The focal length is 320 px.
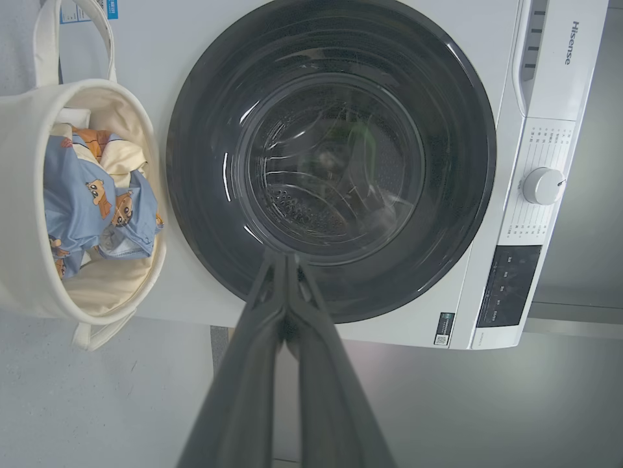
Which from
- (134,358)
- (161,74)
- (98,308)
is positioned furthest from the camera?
(134,358)

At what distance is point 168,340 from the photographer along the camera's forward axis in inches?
39.18

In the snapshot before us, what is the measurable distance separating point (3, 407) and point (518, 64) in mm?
910

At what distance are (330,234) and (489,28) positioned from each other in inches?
14.33

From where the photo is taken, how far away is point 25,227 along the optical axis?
29.0cm

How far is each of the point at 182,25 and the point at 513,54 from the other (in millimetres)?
470

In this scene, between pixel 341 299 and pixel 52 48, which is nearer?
pixel 52 48

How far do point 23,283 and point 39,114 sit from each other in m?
0.18

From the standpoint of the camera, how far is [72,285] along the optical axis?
417 mm

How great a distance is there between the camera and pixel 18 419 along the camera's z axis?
47.9 cm

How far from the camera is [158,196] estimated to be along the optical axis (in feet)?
1.71

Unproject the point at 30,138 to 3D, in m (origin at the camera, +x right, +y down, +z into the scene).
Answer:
(-0.265, -0.090, 0.277)

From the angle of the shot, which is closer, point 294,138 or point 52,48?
point 52,48

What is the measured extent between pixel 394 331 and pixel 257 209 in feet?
1.06

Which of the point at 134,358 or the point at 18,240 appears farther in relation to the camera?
the point at 134,358

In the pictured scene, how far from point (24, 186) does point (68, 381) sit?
0.49 meters

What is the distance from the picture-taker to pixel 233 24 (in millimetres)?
416

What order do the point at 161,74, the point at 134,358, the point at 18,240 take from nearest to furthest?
the point at 18,240, the point at 161,74, the point at 134,358

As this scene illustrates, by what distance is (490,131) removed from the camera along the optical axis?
1.410 feet

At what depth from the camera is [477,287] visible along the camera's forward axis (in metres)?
0.54

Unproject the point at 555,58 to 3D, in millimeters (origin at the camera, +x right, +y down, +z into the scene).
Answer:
(333, -239, 429)

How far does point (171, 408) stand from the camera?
41.32 inches

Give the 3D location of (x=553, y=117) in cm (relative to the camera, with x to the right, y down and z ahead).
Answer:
(34.3, -16.6, 45.4)
